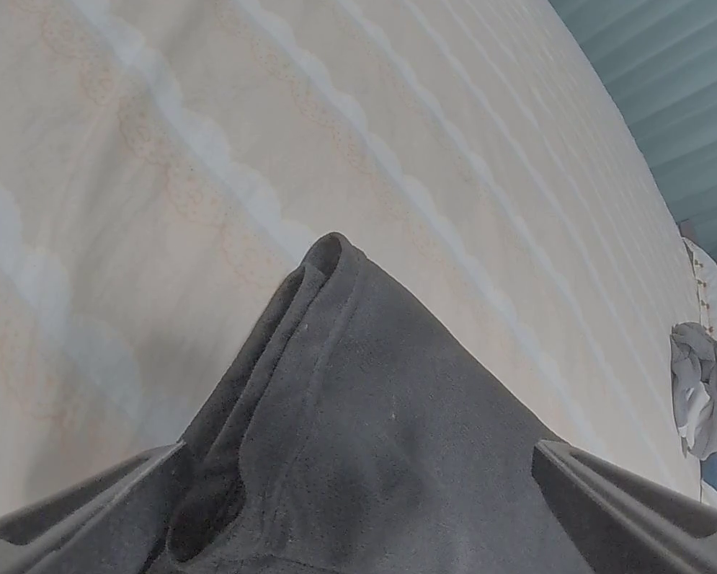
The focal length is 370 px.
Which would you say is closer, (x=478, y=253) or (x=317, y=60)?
(x=317, y=60)

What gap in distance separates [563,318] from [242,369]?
9.71 inches

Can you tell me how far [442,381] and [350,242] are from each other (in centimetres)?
7.4

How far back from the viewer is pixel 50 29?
0.314 feet

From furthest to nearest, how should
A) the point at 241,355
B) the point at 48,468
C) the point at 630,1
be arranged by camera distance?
the point at 630,1
the point at 241,355
the point at 48,468

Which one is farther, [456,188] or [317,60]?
[456,188]

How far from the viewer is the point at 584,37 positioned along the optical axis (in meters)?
0.970

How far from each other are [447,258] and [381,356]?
0.076 meters

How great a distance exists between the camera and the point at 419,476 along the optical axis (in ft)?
0.463

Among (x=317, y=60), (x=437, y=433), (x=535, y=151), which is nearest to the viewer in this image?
(x=437, y=433)

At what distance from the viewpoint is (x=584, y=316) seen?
0.978ft

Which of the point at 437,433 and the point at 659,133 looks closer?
the point at 437,433

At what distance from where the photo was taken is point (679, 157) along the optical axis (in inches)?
41.67

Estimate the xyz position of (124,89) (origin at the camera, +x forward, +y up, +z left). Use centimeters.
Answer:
(11.2, 7.1, 8.6)

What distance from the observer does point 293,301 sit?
134mm

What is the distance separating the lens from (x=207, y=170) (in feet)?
0.417

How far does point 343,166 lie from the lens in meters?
0.168

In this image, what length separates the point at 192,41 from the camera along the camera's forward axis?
13.3cm

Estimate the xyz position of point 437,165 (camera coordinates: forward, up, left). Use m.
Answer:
(0.214, 0.072, -0.047)

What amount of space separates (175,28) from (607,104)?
104.3 centimetres

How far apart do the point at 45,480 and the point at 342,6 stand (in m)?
0.274

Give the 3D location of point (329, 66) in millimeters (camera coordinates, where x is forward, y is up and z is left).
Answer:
(180, 117, 15)

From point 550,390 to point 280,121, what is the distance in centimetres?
23.1
